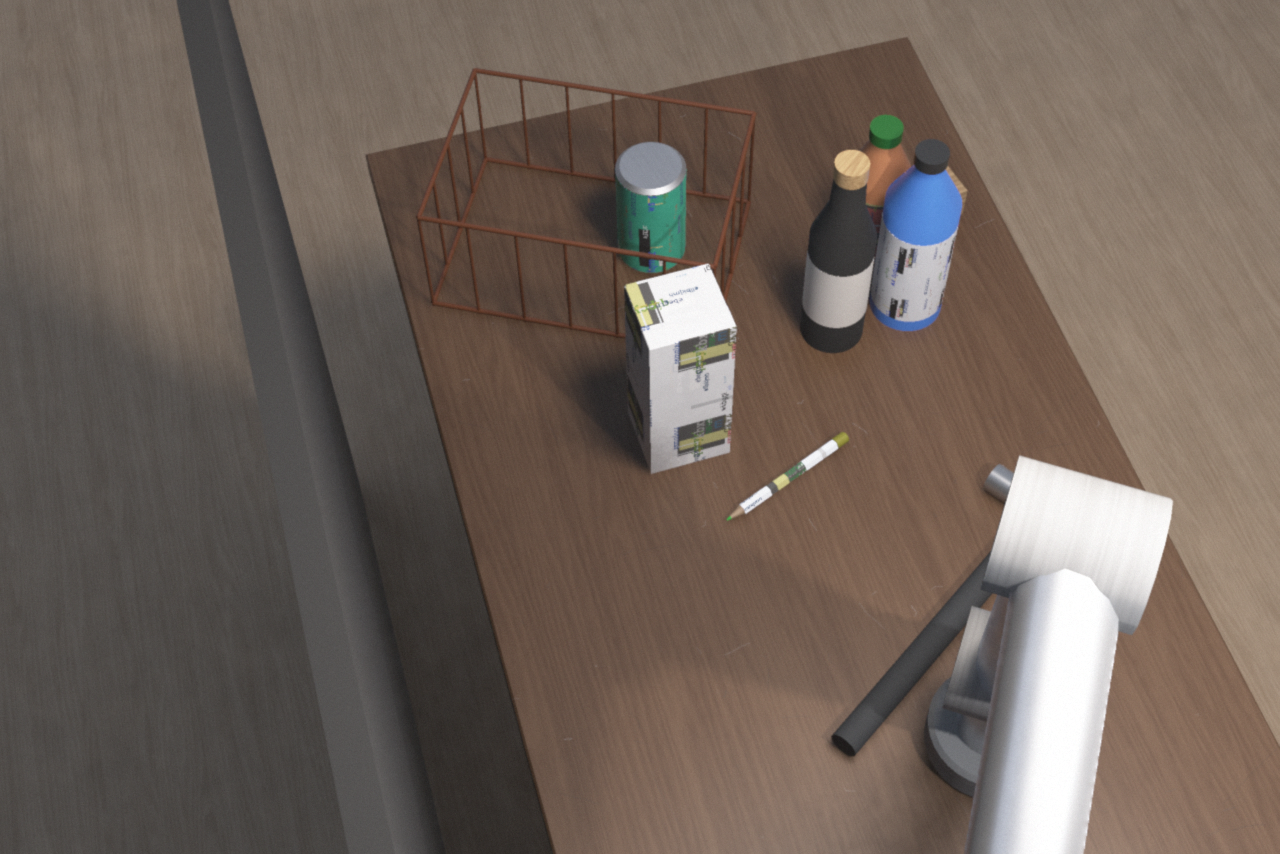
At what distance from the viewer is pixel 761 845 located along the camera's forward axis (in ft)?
4.618

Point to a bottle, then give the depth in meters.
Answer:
[916,241], 1.579 meters

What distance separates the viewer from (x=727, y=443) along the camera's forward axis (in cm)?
159.9

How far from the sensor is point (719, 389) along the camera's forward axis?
1524mm

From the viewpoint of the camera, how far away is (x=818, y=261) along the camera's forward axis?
62.06 inches

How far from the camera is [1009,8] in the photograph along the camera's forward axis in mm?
2791

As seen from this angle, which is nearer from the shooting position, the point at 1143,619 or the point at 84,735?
the point at 1143,619

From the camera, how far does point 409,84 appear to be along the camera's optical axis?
8.907 feet

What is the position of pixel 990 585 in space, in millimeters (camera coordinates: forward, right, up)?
(1008, 199, -90)

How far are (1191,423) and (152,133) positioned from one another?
1557mm

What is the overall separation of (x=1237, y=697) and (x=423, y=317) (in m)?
0.810

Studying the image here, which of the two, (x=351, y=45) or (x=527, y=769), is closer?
(x=527, y=769)

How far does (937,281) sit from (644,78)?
118.3 centimetres

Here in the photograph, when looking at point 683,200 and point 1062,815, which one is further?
point 683,200

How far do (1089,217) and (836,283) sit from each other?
1.087 m

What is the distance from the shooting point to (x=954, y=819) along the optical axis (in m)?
1.418

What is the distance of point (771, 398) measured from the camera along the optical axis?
5.402 feet

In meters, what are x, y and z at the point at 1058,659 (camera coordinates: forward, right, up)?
(0.965, 0.227, -0.126)
